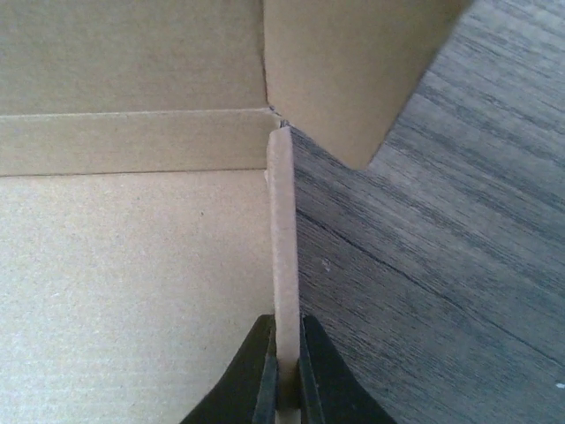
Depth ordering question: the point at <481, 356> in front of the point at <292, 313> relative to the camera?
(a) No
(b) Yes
a
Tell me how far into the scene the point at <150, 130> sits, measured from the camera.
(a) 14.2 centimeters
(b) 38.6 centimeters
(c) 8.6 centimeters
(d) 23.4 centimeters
c
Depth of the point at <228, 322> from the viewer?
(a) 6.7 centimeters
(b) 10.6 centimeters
b
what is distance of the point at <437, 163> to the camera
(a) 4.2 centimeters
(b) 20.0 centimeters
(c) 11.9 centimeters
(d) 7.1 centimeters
c
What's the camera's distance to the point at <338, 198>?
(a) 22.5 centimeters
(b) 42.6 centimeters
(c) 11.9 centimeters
c
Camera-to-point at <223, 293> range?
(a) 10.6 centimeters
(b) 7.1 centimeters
a
